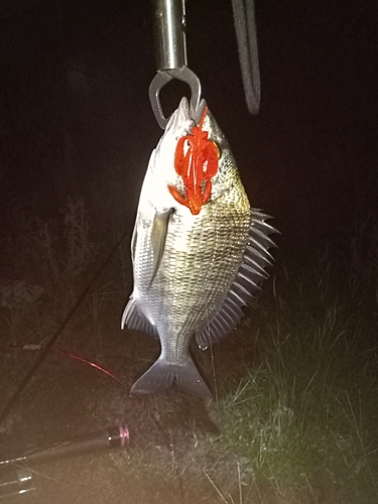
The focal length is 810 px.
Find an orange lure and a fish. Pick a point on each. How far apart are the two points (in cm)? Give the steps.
Orange lure: pixel (195, 167), depth ~ 63.6 cm
Fish: pixel (192, 250), depth ~ 68.5 cm
Difference in the image plane ~ 6.5 cm
Depth difference = 68.5 - 63.6 = 4.9 cm
Total distance = sqrt(difference in the image plane**2 + depth difference**2) = sqrt(6.5**2 + 4.9**2) = 8.1 cm
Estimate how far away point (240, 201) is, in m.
0.673
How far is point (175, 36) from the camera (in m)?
0.618
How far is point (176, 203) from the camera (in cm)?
65.1
